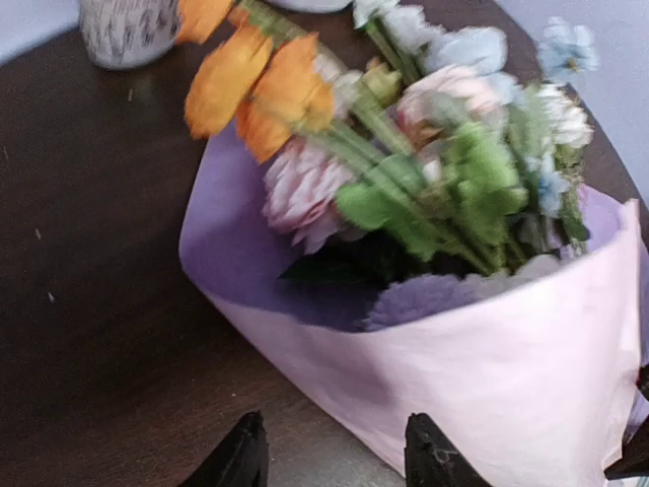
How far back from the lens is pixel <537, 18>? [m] Looks like 0.459 m.
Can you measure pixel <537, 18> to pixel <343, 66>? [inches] Roughly 19.6 in.
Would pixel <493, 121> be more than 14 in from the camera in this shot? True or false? false
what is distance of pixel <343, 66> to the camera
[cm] Looks like 28.5 cm.
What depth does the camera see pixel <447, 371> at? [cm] 12.5 cm or so.
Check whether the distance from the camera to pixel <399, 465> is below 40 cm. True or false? true
